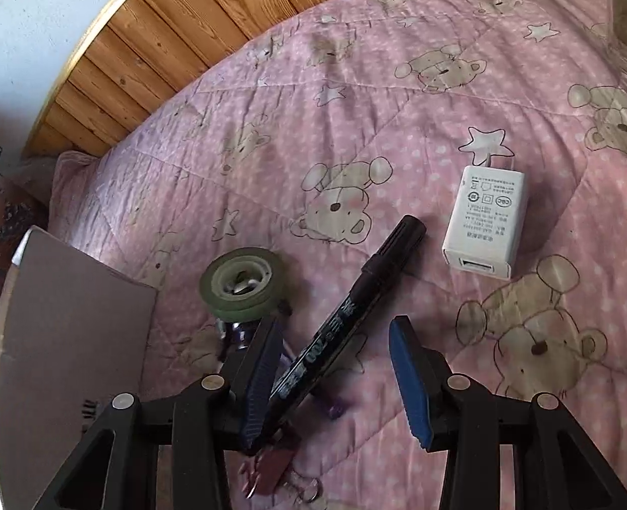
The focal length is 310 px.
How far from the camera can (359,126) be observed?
7.47 inches

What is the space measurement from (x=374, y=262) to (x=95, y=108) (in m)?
0.693

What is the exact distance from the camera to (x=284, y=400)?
0.396ft

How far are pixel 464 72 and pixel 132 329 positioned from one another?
0.304 metres

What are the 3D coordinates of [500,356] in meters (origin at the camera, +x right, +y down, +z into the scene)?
(0.071, 0.040, 0.100)

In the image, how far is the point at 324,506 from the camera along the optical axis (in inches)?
4.22

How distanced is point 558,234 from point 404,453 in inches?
4.43

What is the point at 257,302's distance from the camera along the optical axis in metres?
0.154

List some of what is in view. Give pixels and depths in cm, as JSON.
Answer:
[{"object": "green tape roll", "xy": [244, 282], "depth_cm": 16.6}, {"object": "black marker", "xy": [352, 310], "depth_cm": 12.7}, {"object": "pink binder clip", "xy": [274, 461], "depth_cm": 12.1}, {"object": "white charger", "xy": [486, 224], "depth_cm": 10.6}]

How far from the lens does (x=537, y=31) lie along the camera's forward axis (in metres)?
0.141

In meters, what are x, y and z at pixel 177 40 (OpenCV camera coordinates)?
(-0.229, -0.343, 0.380)

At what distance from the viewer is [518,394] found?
0.090 m

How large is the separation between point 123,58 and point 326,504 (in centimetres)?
64.4

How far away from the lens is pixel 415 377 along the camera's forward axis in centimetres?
8.1

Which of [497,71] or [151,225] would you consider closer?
[497,71]

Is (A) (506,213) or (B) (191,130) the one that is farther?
(B) (191,130)

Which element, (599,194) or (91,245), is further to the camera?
(91,245)

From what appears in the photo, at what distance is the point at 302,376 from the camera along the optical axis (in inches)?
4.82
